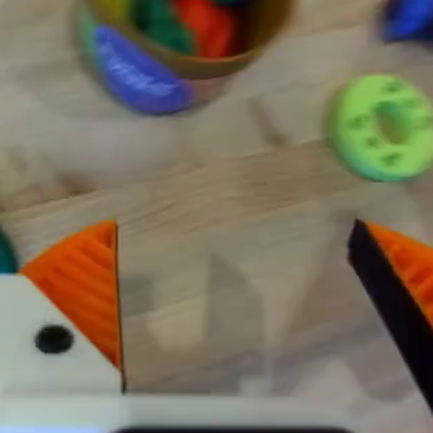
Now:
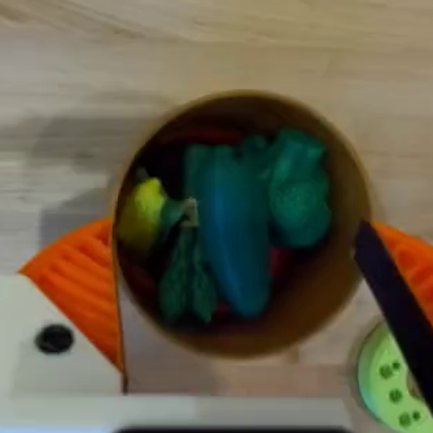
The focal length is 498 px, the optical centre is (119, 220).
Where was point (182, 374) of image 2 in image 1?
[193, 176]
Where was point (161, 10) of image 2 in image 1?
out of view
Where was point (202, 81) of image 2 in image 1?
out of view
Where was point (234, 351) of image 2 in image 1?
[232, 66]
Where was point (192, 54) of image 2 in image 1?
out of view
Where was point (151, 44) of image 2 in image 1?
out of view
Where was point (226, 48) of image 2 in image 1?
out of view
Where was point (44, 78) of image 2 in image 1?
out of view
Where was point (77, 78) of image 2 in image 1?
out of view
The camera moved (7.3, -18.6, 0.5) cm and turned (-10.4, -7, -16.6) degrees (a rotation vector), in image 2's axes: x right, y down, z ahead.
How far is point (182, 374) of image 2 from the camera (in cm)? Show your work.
Same point in image 1: (193, 176)
Lens distortion: small
Without the rotation = (193, 176) rotated by (10.4, 7, 16.6) degrees = (283, 115)
Shift in y = 115 - 374 = -259 px
Pixels from centre = 115 - 220 = -105 px
Depth = (focal length * move down - pixels from centre * move ahead) / shift = (498 * (-18.6) - (-105) * 0.5) / (-259) = (-9262.8 - (-52.5)) / (-259) = -9210.3 / (-259) = 35.6 cm
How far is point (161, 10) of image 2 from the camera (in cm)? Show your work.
Same point in image 1: out of view, so can't triangulate
Depth ~ 34.3 cm
